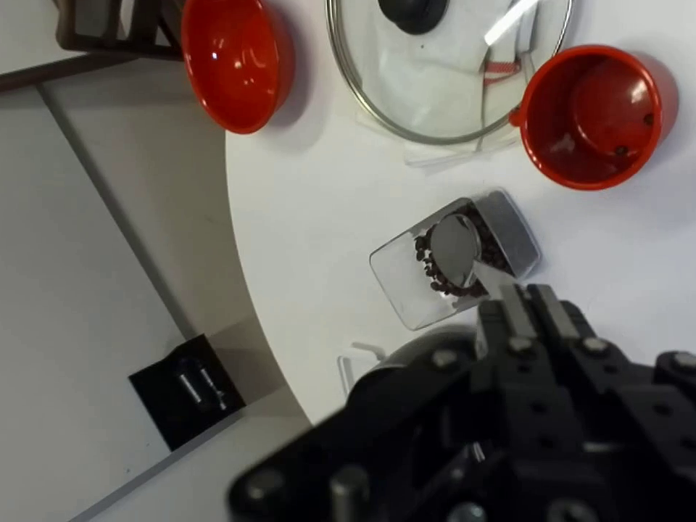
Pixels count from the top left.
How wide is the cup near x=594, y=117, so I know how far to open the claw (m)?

0.090 m

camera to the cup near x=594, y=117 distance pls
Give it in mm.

402 mm

